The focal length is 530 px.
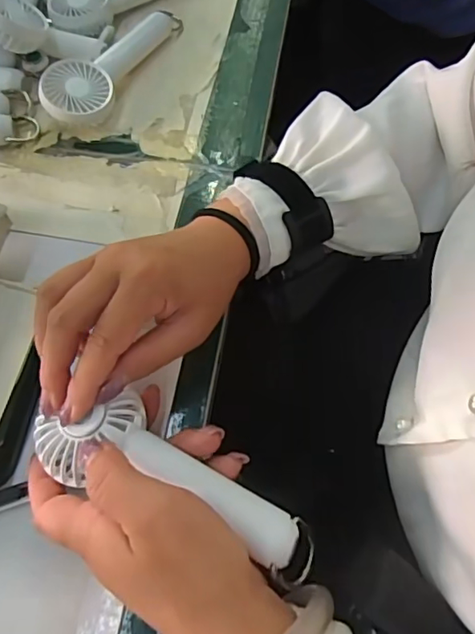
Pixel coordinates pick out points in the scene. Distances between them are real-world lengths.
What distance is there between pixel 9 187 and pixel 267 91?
0.749 feet

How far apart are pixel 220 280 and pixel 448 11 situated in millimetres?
531

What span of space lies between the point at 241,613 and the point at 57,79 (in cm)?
36.9

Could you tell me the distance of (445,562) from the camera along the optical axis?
0.871 feet

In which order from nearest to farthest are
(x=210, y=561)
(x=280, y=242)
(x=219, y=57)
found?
(x=210, y=561) < (x=280, y=242) < (x=219, y=57)

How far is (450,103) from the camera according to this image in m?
0.331

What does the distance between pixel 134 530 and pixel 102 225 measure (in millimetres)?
221

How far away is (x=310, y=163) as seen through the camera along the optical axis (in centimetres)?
33.9

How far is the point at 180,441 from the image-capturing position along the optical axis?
303 millimetres

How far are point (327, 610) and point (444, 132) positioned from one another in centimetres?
28.3

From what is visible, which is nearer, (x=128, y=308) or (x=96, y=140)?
(x=128, y=308)

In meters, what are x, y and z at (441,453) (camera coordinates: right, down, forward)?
(0.097, 0.060, 0.269)

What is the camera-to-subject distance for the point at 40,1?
0.459 metres

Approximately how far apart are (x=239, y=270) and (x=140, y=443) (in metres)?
0.109

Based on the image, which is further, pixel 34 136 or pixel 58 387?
pixel 34 136

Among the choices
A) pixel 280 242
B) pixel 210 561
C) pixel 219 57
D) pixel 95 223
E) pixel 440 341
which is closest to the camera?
pixel 210 561

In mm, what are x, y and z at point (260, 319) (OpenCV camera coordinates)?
(16, -2, 375)

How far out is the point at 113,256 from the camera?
284 millimetres

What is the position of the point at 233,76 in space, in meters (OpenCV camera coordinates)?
(-0.004, -0.215, 0.436)

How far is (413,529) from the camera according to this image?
0.992 ft

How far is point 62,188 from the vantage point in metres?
0.397

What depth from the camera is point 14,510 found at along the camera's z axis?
0.322 metres

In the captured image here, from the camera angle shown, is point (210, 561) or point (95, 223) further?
point (95, 223)
